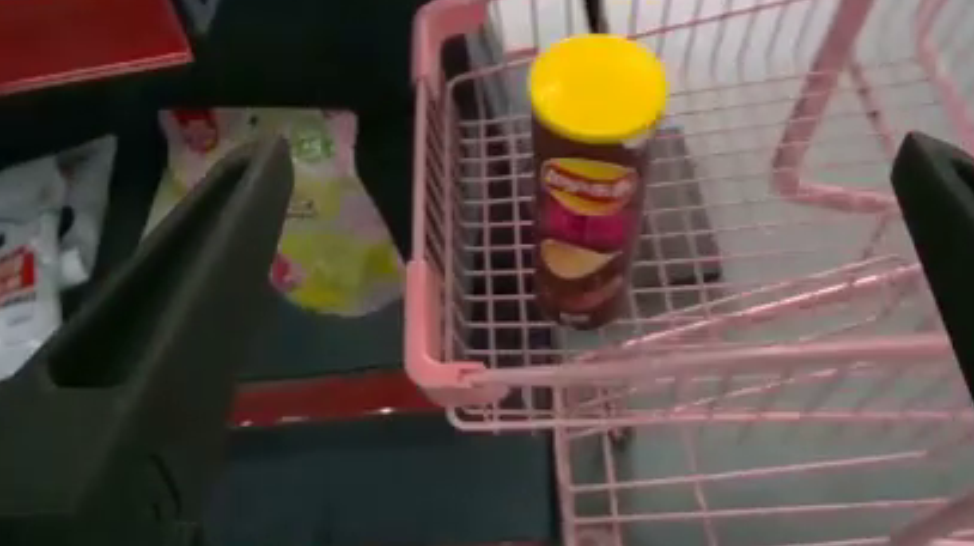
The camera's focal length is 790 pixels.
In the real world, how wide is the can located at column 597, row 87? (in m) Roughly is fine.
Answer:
0.06 meters
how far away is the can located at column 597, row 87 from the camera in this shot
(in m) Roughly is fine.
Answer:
0.39 meters
